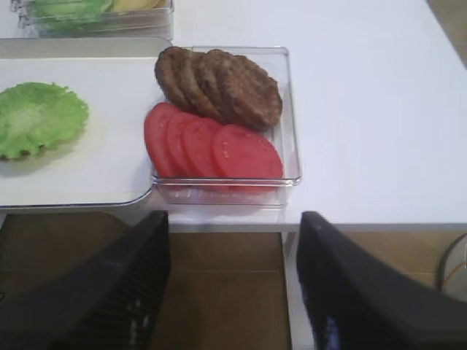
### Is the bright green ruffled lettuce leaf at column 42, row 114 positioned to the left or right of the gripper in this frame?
left

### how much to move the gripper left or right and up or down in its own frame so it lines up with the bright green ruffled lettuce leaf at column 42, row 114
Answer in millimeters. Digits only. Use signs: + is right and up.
-208, -26

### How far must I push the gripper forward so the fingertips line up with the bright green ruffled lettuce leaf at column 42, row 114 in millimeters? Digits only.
281

